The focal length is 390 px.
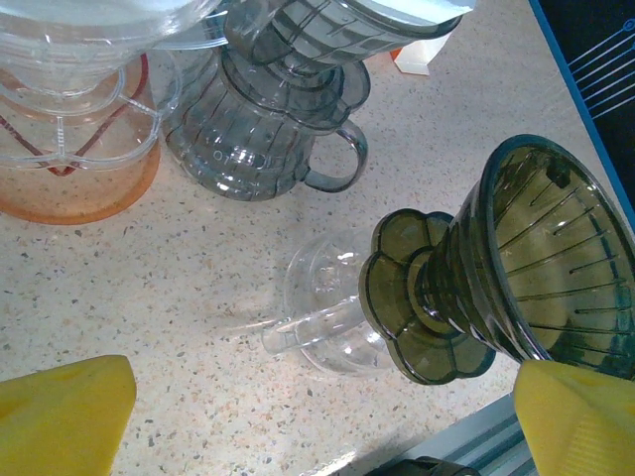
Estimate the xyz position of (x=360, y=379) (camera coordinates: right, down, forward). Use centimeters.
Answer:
(3.2, 10.4, 28.1)

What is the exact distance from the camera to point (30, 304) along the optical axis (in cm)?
20.1

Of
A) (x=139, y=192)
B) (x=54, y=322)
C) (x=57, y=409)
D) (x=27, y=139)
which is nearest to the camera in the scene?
(x=57, y=409)

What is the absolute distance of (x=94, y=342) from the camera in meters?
0.21

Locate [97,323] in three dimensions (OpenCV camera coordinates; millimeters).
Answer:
(-122, 48, 213)

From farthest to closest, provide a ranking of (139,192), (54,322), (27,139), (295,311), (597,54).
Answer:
(597,54), (295,311), (139,192), (54,322), (27,139)

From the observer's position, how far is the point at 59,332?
0.667 ft

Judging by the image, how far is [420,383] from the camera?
0.19 m

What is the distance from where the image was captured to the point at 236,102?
20.3 centimetres

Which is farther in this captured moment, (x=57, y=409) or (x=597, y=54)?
(x=597, y=54)

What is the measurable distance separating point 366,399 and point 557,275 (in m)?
0.16

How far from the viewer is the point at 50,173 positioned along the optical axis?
225mm

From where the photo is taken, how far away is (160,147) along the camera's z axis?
263mm

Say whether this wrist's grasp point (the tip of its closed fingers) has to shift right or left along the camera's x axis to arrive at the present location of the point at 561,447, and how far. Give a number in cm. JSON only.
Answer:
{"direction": "right", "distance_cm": 4.7}

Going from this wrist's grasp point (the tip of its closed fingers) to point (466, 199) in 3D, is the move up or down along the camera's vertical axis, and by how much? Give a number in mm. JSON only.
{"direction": "up", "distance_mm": 49}

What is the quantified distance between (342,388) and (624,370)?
0.547 feet

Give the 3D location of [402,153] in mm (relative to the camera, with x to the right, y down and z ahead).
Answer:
(84, -84, 384)

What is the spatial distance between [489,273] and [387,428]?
0.657 ft

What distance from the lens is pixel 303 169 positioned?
28.1cm

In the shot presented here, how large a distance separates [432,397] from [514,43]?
1.840ft

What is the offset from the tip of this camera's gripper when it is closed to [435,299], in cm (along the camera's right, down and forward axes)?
(5.4, -0.5, 8.8)

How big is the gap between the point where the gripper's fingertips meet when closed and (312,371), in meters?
0.18

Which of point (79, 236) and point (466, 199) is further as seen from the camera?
point (79, 236)

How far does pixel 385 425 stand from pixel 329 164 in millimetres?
211

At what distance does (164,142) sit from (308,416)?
21.0 cm

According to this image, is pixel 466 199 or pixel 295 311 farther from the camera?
pixel 295 311

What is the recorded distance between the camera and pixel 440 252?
17.0 cm
